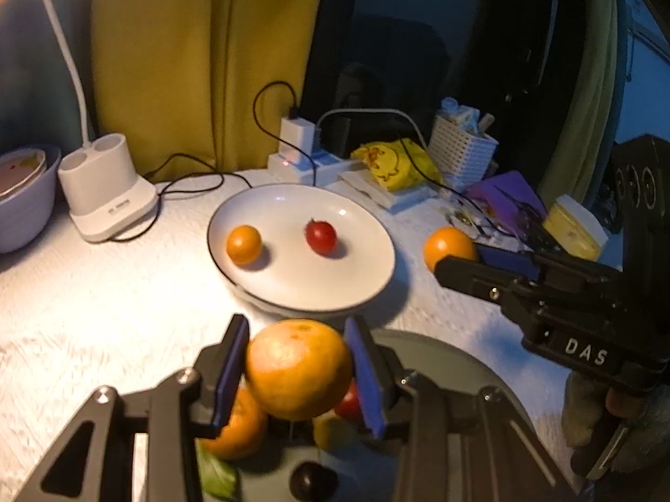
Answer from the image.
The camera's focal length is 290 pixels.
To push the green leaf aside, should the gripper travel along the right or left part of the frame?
Left

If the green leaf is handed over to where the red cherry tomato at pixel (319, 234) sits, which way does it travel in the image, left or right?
Right

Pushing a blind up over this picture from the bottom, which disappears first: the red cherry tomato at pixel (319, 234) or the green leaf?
The green leaf

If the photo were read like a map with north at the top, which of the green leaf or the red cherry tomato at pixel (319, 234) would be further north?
The red cherry tomato

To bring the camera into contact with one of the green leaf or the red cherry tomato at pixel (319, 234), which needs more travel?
The red cherry tomato

